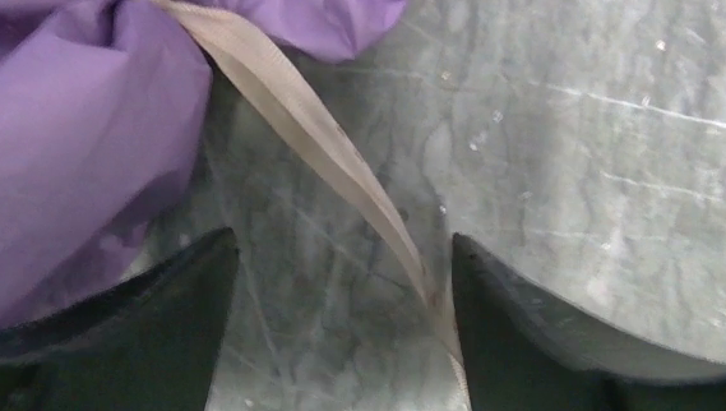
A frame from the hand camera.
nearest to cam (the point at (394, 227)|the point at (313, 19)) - the point at (313, 19)
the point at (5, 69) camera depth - 9.2 centimetres
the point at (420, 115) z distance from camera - 15.9 centimetres
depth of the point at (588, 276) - 16.5 centimetres
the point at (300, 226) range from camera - 15.7 centimetres
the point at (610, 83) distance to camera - 16.4 centimetres
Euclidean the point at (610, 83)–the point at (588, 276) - 5.8 centimetres
